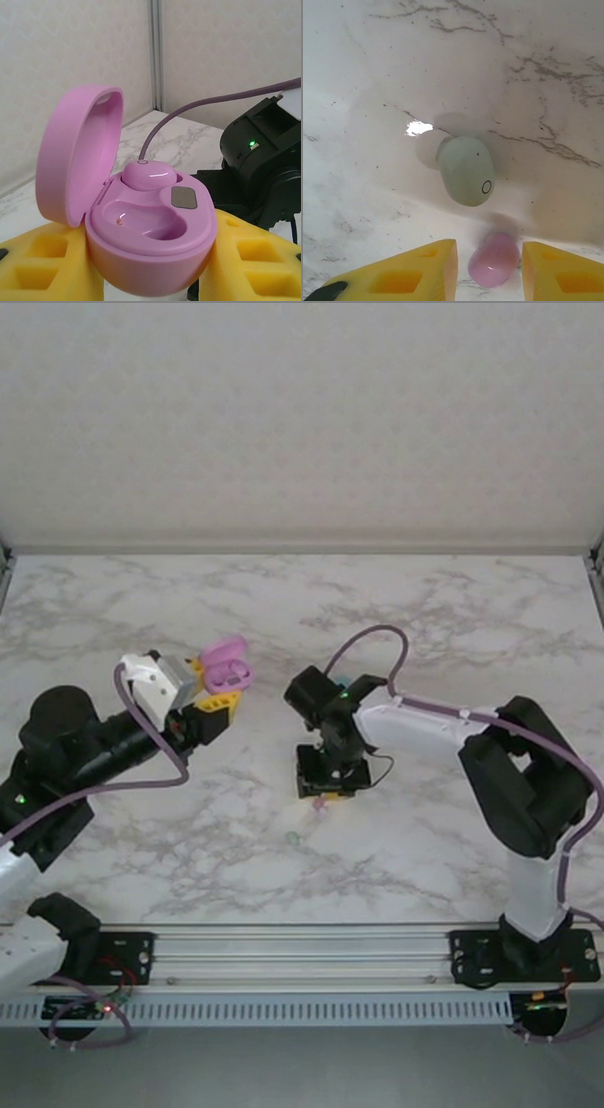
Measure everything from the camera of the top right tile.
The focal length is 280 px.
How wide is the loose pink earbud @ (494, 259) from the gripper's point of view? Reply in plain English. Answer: roughly 0.8 inches
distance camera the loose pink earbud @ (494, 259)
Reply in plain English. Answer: Its depth is about 3.7 inches.
